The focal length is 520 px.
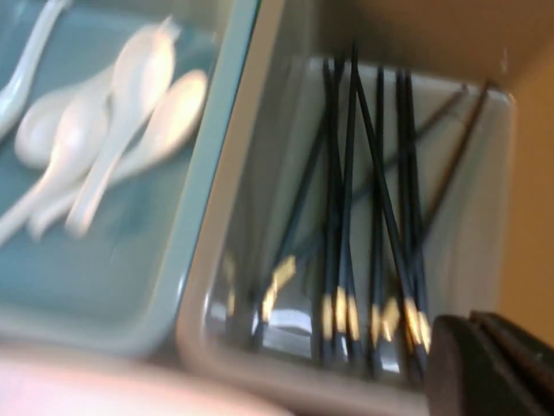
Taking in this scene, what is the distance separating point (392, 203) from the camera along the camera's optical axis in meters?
0.38

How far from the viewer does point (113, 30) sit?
41.2cm

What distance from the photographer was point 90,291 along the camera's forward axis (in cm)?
34.9

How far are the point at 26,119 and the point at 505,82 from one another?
1.177 feet

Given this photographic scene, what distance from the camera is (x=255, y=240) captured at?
34.5 centimetres

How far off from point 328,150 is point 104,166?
16.0 centimetres

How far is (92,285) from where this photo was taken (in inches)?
13.79

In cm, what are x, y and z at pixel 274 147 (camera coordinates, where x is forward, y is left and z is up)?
(36.0, 0.2, 4.2)

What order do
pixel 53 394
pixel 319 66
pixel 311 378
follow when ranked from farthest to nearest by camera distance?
pixel 319 66 → pixel 53 394 → pixel 311 378

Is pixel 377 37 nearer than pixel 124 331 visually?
No

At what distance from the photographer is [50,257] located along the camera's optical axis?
0.36 meters

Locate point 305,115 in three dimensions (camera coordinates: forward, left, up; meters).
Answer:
(0.401, -0.022, 0.071)

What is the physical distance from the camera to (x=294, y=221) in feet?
1.21

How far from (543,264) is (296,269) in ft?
0.52

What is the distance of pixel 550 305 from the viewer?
320 millimetres

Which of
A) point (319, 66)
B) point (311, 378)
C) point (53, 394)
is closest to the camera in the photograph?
point (311, 378)

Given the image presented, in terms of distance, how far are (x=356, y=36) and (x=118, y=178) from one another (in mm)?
208

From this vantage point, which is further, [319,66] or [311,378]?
[319,66]

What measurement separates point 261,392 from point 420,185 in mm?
202

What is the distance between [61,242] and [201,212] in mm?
133

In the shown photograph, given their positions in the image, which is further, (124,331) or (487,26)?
(487,26)

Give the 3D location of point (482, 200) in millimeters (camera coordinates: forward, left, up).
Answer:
(385, -151, 6)

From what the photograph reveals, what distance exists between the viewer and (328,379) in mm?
258
